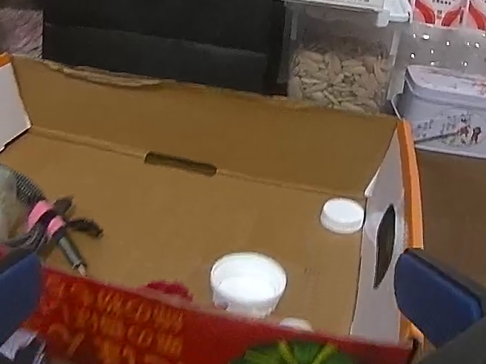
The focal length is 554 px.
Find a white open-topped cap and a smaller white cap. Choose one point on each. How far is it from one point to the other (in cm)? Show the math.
White open-topped cap: at (249, 282), depth ≈ 29.1 cm
Smaller white cap: at (342, 214), depth ≈ 37.3 cm
Offset across the image ≈ 7.3 cm
Depth offset = 37.3 - 29.1 = 8.2 cm
Distance = √(offset across the image² + depth offset²) = √(7.3² + 8.2²) = 11.0 cm
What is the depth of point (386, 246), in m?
0.289
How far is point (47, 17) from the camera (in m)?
0.593
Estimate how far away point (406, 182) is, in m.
0.304
